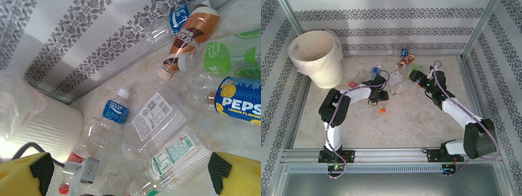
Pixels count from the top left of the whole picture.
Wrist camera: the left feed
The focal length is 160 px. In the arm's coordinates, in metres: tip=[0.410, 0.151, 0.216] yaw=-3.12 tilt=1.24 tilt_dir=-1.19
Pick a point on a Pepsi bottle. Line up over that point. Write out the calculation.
Pepsi bottle: pixel (240, 100)
Going straight down, the gripper lands at: (243, 190)
Offset right in the picture ≈ 0.049 m
Offset up in the picture ≈ 0.090 m
Picture right, in the arm's axes = (cos(yaw), sin(yaw)) = (cos(-3.12), sin(-3.12)) = (-1.000, -0.022)
Picture up, in the arm's axes = (-sin(yaw), cos(yaw)) = (0.022, -1.000)
Move = offset right * picture right + offset up * picture up = 0.049 * (-1.000, -0.022) + 0.090 * (0.022, -1.000) = (-0.047, -0.091) m
Goal = tip + move = (0.410, 0.151) + (-0.047, -0.091) = (0.363, 0.060) m
Distance to move = sqrt((-0.047)^2 + (-0.091)^2) = 0.102 m
Lined up before moving (within 0.02 m)? 0.102 >= 0.02, so no
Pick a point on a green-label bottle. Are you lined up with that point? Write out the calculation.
Green-label bottle: pixel (179, 157)
Going straight down, the gripper lands at: (243, 190)
Offset right in the picture ≈ -0.050 m
Offset up in the picture ≈ 0.042 m
Picture right, in the arm's axes = (cos(yaw), sin(yaw)) = (cos(-3.12), sin(-3.12)) = (-1.000, -0.022)
Picture up, in the arm's axes = (-sin(yaw), cos(yaw)) = (0.022, -1.000)
Move = offset right * picture right + offset up * picture up = -0.050 * (-1.000, -0.022) + 0.042 * (0.022, -1.000) = (0.051, -0.041) m
Goal = tip + move = (0.410, 0.151) + (0.051, -0.041) = (0.461, 0.110) m
Distance to move = sqrt(0.051^2 + (-0.041)^2) = 0.065 m
Lined up (within 0.02 m)? 0.065 >= 0.02, so no
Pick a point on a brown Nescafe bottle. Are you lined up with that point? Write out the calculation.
Brown Nescafe bottle: pixel (191, 30)
Going straight down, the gripper lands at: (243, 190)
Offset right in the picture ≈ 0.030 m, ignoring height (the point only appears left of the landing spot because of the viewpoint)
Offset up in the picture ≈ 0.270 m
Picture right, in the arm's axes = (cos(yaw), sin(yaw)) = (cos(-3.12), sin(-3.12)) = (-1.000, -0.022)
Picture up, in the arm's axes = (-sin(yaw), cos(yaw)) = (0.022, -1.000)
Move = offset right * picture right + offset up * picture up = 0.030 * (-1.000, -0.022) + 0.270 * (0.022, -1.000) = (-0.024, -0.271) m
Goal = tip + move = (0.410, 0.151) + (-0.024, -0.271) = (0.386, -0.120) m
Distance to move = sqrt((-0.024)^2 + (-0.271)^2) = 0.272 m
Lined up (within 0.02 m)? 0.272 >= 0.02, so no
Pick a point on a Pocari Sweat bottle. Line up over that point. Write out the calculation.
Pocari Sweat bottle: pixel (116, 111)
Going straight down, the gripper lands at: (243, 190)
Offset right in the picture ≈ -0.205 m
Offset up in the picture ≈ 0.190 m
Picture right, in the arm's axes = (cos(yaw), sin(yaw)) = (cos(-3.12), sin(-3.12)) = (-1.000, -0.022)
Picture up, in the arm's axes = (-sin(yaw), cos(yaw)) = (0.022, -1.000)
Move = offset right * picture right + offset up * picture up = -0.205 * (-1.000, -0.022) + 0.190 * (0.022, -1.000) = (0.209, -0.185) m
Goal = tip + move = (0.410, 0.151) + (0.209, -0.185) = (0.619, -0.034) m
Distance to move = sqrt(0.209^2 + (-0.185)^2) = 0.279 m
Lined up before moving (within 0.02 m)? 0.279 >= 0.02, so no
